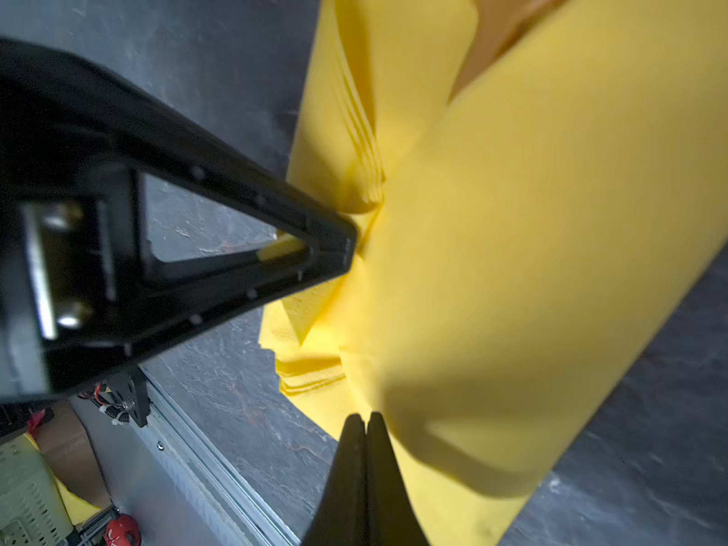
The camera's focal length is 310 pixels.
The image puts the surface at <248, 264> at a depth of nine centimetres.
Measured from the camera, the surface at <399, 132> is eight centimetres away.
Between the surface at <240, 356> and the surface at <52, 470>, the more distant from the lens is the surface at <52, 470>.
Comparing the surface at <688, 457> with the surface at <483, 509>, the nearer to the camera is the surface at <688, 457>.
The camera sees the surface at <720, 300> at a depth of six centimetres.
